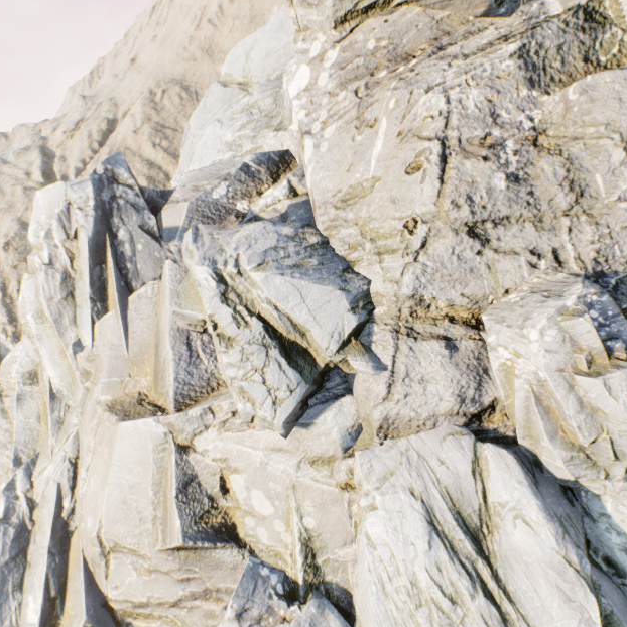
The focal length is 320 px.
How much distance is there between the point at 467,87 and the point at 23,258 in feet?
77.6

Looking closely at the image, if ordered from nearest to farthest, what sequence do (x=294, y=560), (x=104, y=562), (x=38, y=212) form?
(x=294, y=560) < (x=104, y=562) < (x=38, y=212)

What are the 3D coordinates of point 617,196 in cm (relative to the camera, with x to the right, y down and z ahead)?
(664, -256, 704)

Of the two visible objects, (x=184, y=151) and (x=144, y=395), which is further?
(x=184, y=151)

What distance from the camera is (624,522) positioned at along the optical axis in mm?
6542

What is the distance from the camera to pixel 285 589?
891 cm

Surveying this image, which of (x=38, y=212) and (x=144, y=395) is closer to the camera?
(x=144, y=395)

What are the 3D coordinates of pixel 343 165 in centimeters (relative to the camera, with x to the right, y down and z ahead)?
(86, -425, 929)

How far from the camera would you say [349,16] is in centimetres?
934

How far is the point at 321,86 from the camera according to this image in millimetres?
10046

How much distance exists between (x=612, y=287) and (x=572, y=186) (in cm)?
243

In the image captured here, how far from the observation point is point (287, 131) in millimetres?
10765

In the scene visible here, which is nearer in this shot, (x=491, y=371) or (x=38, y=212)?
(x=491, y=371)

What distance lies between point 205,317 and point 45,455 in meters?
9.99

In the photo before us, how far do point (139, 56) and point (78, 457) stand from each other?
1715 inches

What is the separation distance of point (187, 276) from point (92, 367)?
5.47m

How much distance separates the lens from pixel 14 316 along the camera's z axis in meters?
17.4

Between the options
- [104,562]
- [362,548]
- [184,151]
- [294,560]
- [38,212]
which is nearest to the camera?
[362,548]

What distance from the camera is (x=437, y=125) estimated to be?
7909 mm

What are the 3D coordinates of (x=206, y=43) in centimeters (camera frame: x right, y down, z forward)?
(-962, -2418, 2892)

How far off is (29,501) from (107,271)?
941 cm

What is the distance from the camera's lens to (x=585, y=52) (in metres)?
7.35

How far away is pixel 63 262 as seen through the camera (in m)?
12.2
